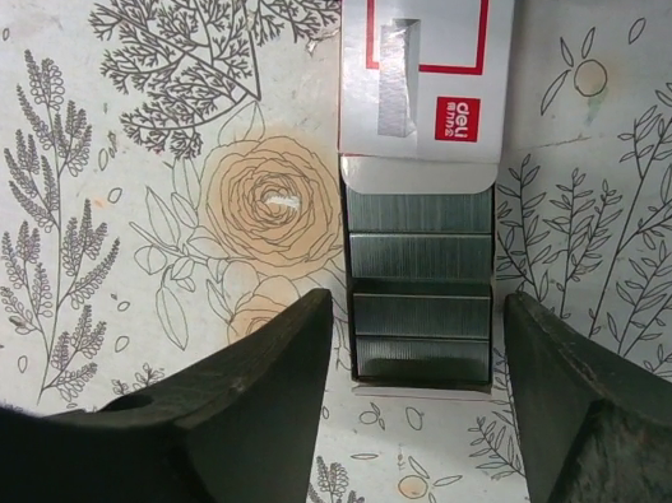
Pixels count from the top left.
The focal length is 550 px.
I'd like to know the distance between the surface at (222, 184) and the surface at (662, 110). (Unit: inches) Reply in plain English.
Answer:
The surface at (662, 110) lies at a distance from the surface at (222, 184) of about 4.5in.
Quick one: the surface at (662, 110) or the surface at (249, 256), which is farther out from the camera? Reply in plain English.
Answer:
Between the surface at (662, 110) and the surface at (249, 256), the one that lies farther from the camera is the surface at (249, 256).
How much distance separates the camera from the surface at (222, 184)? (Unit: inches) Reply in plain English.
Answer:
Looking through the camera, the surface at (222, 184) is about 6.2in away.
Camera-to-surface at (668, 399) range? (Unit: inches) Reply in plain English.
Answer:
Seen from the camera, the surface at (668, 399) lies at a depth of 2.8in.
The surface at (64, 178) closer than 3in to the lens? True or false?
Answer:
false
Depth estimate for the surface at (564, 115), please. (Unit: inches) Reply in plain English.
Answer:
In this image, the depth of the surface at (564, 115) is roughly 5.0in.
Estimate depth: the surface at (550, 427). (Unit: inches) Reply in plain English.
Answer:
The depth at the surface at (550, 427) is 3.7in.
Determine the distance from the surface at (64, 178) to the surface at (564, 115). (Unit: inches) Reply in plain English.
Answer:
Measured in 3D, the distance from the surface at (64, 178) to the surface at (564, 115) is 5.4in.
